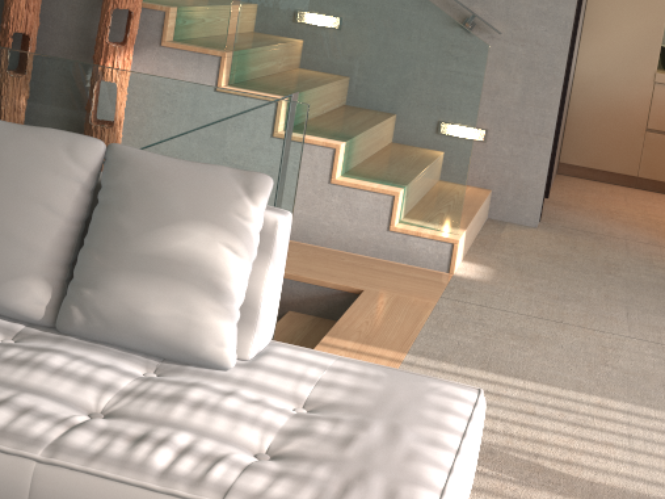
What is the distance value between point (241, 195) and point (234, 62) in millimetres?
2928

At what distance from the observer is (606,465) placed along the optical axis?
148 inches

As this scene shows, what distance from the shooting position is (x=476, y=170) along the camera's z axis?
22.8ft

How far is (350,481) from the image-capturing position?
246 cm

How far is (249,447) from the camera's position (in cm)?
260

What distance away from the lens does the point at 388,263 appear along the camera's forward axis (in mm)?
5673

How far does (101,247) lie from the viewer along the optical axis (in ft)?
9.87

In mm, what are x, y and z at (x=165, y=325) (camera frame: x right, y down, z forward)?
(-409, 180, 2948)

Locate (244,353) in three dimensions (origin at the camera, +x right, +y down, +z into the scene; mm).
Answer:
(-225, 263, 3090)

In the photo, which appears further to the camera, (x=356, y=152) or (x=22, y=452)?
(x=356, y=152)

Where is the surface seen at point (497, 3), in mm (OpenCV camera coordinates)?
(974, -1440, 6688)

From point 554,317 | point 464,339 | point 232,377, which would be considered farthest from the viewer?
point 554,317

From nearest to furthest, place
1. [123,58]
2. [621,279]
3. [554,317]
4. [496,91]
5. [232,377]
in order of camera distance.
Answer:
[232,377] < [554,317] < [123,58] < [621,279] < [496,91]

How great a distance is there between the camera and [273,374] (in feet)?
9.83

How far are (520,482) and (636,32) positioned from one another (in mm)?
5705

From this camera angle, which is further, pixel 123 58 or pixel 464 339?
pixel 123 58

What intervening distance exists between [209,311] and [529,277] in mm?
3129

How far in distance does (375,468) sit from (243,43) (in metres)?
3.58

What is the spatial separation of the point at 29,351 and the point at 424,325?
7.35 ft

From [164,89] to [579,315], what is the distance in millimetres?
2452

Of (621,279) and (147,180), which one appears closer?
(147,180)

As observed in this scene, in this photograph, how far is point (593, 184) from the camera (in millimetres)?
8666

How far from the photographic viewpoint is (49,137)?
121 inches
